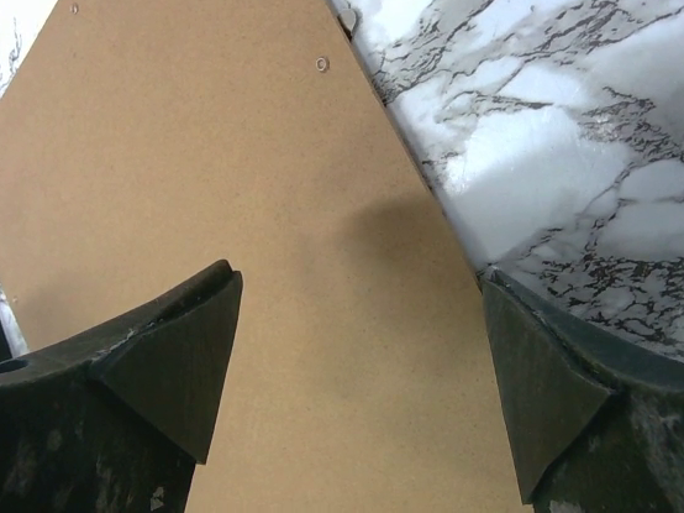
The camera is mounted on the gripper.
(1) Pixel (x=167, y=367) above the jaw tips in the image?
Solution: no
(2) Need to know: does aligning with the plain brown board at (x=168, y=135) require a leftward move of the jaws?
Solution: yes
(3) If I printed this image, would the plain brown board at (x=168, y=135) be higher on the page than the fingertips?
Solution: yes
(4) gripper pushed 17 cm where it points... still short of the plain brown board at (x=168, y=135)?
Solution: no
